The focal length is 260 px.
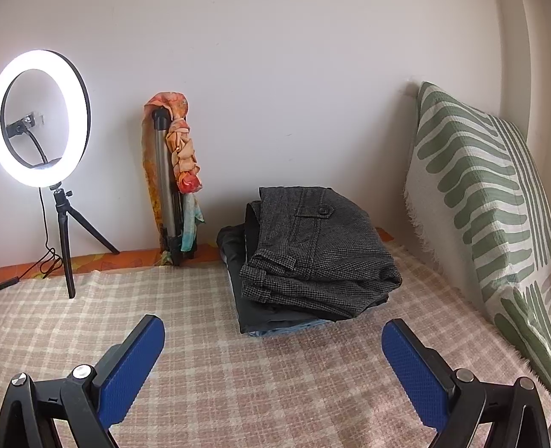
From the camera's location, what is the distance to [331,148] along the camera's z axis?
0.57m

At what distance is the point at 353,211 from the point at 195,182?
27.6 centimetres

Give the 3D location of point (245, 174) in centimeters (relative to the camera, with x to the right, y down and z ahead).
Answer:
(-6.4, -10.4, 54.5)

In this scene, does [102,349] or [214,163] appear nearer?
[102,349]

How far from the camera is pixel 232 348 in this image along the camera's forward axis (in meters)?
0.33

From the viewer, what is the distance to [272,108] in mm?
499

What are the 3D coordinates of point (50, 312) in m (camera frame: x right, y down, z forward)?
(-0.411, 0.154, 0.327)

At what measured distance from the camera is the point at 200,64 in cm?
42.0

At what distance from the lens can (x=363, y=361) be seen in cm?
31.2

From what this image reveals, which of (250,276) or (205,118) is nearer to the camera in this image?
(250,276)

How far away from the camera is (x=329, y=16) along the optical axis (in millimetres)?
430

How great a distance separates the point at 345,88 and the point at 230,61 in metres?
0.26

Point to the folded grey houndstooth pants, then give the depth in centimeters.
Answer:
[320,252], 35.6 centimeters

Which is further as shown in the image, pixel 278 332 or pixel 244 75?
pixel 244 75

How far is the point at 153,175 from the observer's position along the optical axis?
46.6 cm

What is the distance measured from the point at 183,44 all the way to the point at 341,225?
44.6 centimetres

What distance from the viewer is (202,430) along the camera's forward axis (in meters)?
0.21

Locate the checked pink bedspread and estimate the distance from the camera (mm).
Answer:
(227, 392), 264 mm

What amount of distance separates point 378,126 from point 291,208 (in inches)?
12.87
